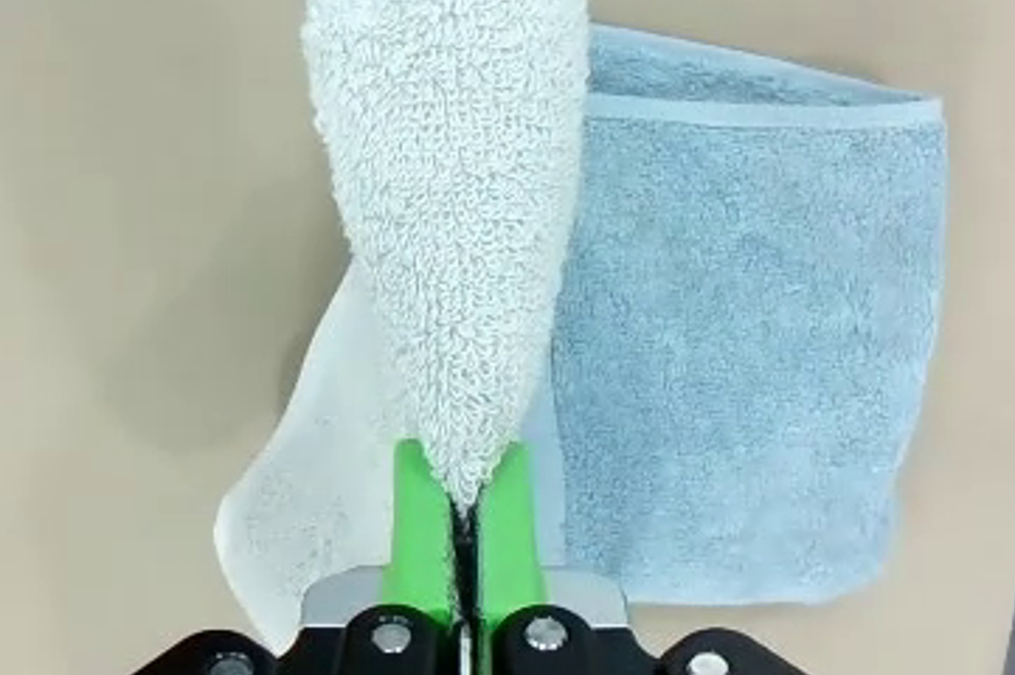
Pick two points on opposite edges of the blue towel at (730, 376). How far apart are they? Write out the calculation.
Physical size: about 18.8 cm
Endpoints: (690, 603), (785, 65)
Size in the image = sqrt((785 - 690)^2 + (603 - 65)^2) = 546 px
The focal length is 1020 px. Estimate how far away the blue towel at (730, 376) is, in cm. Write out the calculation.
Depth = focal length * physical size / size in the image = 1020 * 18.8 / 546 = 35.1 cm
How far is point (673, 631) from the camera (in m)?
0.36
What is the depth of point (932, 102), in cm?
31.7
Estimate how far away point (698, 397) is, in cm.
32.8
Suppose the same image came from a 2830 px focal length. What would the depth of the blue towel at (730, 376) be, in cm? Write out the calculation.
Depth = focal length * physical size / size in the image = 2830 * 18.8 / 546 = 97.4 cm
